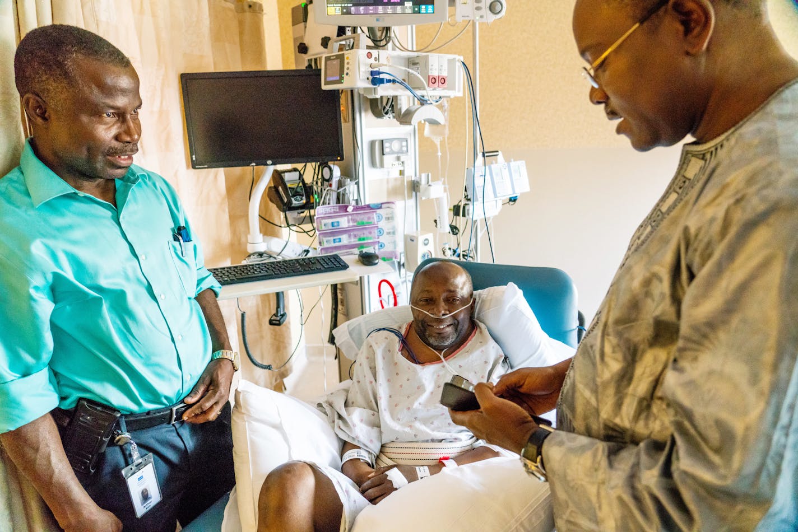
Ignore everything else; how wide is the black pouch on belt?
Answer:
Approximately 9 centimetres.
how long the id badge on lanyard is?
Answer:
Approximately 18 centimetres.
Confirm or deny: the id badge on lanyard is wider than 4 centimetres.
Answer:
Yep.
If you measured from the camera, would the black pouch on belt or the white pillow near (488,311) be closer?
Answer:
The black pouch on belt.
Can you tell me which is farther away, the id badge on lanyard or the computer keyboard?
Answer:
The computer keyboard.
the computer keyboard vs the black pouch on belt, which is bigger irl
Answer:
The computer keyboard.
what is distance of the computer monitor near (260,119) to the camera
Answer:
Approximately 215 centimetres.
